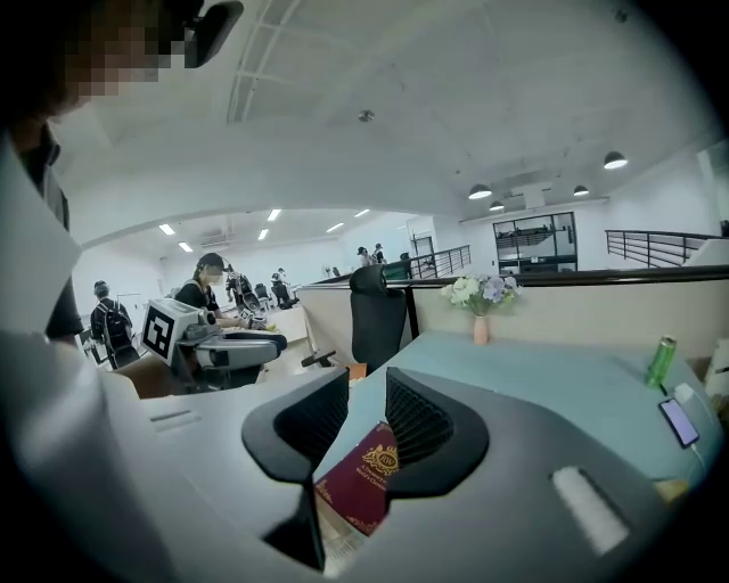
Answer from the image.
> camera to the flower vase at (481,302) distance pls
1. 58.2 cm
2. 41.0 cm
1
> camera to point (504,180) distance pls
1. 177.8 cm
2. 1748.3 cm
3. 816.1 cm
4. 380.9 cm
4
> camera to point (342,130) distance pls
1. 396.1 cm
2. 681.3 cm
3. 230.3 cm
3
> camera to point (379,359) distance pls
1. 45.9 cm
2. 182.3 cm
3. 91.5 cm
3
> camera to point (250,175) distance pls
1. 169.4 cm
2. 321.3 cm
1
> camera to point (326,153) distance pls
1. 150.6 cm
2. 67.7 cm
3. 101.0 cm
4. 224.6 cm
4
